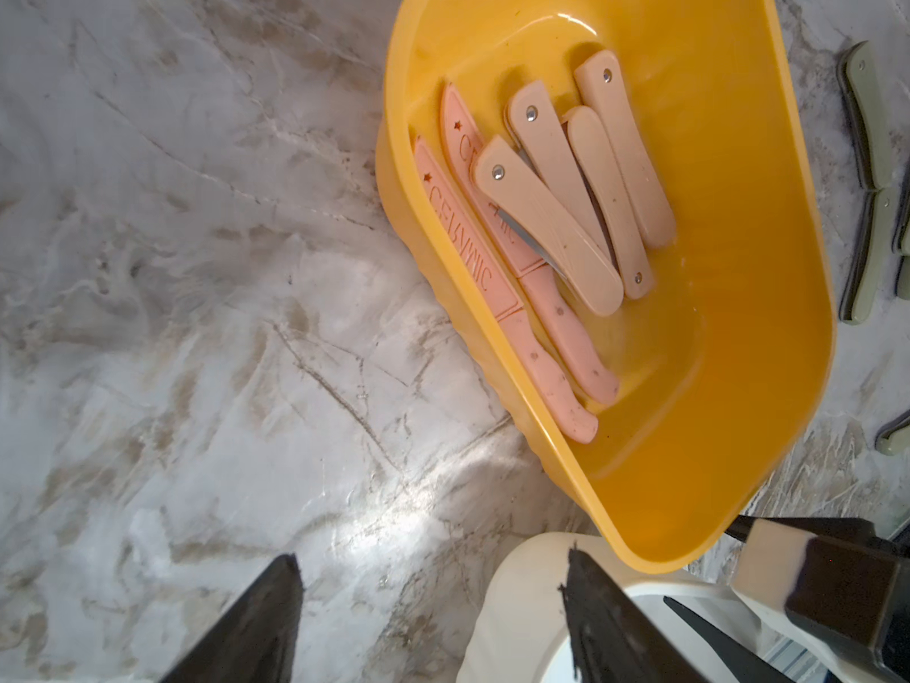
I need the approach-axis distance from the fingertips to the yellow tub at (722,385). 13.4 cm
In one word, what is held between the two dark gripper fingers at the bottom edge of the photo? Nothing
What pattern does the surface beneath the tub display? Grey and white marbling with brownish veins
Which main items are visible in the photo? Yellow tub, pink knife-shaped items, beige handles, green handles, white rounded object
Relative to where the hand is now, is the yellow tub at (722,385) left or right? right
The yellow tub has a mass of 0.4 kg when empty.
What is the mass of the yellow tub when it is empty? The empty yellow tub has a mass of 0.4 kg.
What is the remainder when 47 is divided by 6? The remainder when 47 is divided by 6 is 5.
